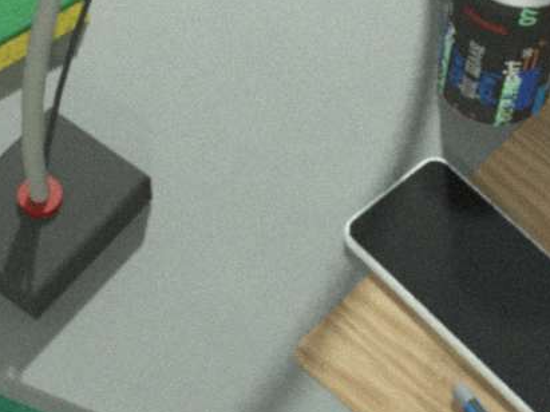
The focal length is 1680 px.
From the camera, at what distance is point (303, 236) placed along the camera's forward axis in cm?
92.7

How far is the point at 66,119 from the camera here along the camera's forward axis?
36.61 inches

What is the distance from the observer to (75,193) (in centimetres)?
90.6

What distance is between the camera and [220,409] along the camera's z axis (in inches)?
34.43

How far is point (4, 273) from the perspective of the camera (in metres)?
0.881

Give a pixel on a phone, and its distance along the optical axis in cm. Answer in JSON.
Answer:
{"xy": [491, 292], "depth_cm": 90.1}

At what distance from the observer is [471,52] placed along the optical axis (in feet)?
2.984

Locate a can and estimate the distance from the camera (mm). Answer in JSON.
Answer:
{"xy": [509, 14], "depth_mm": 867}

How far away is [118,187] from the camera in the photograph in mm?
908

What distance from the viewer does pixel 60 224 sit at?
896 mm

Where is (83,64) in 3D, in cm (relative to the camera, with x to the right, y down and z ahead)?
(-11.2, -8.3, 98.1)
